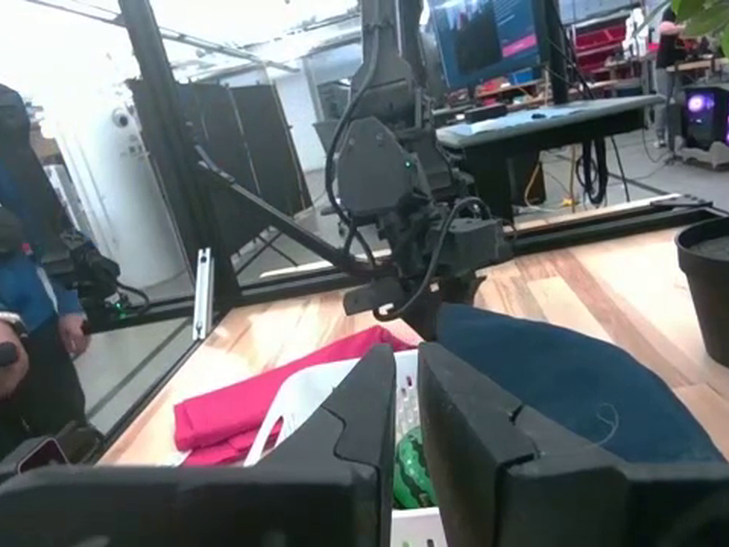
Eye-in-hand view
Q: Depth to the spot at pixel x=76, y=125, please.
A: 331 cm
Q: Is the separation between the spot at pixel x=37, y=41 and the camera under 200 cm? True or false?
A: False
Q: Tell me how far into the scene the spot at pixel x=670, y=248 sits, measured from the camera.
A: 63 cm
